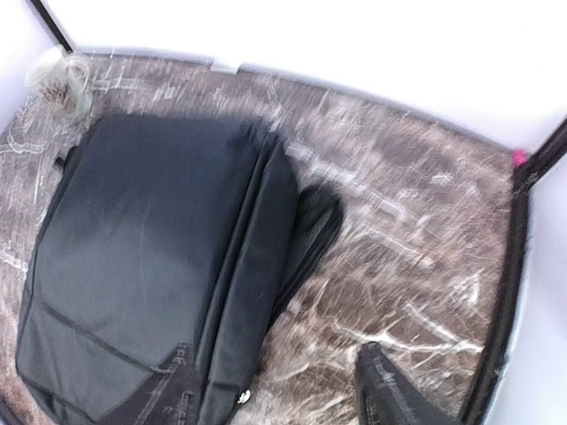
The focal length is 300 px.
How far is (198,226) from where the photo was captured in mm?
279

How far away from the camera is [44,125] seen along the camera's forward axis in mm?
539

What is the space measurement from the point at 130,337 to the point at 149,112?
384mm

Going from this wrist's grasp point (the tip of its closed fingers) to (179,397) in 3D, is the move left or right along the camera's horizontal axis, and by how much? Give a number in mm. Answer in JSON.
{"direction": "left", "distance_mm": 31}

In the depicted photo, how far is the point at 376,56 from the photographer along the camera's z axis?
0.40m

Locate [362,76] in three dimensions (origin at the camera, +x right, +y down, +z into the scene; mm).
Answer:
(140, -218, 441)

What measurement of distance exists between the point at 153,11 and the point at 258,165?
0.45 meters

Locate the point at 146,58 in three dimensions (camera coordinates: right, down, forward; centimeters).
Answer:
(-28.5, -34.0, 57.2)

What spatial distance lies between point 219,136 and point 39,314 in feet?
1.07

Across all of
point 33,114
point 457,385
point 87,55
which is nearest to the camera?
point 457,385

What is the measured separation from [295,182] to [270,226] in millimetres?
67

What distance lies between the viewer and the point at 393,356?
0.950 ft

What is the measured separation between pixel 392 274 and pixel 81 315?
36.2 cm

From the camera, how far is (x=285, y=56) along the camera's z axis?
0.47m

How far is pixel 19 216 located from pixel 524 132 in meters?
0.90

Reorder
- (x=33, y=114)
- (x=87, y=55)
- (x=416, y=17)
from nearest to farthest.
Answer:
1. (x=416, y=17)
2. (x=33, y=114)
3. (x=87, y=55)

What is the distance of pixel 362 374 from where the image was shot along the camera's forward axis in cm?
8.4

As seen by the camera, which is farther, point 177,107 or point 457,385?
point 177,107

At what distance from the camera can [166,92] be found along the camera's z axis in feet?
1.66

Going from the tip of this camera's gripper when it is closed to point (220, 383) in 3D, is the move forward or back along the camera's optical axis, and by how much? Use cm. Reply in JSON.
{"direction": "forward", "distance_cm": 15.1}

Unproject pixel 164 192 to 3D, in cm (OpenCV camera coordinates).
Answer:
(-11.3, -2.0, 29.5)

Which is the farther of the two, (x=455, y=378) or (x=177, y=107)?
(x=177, y=107)

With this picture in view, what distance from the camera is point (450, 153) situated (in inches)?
15.15

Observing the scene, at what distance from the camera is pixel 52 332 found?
0.949ft

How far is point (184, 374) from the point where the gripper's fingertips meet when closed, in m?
0.03

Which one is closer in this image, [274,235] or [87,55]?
[274,235]

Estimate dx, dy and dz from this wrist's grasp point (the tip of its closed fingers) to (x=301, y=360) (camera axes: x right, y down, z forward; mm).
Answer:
(28, 108, 208)
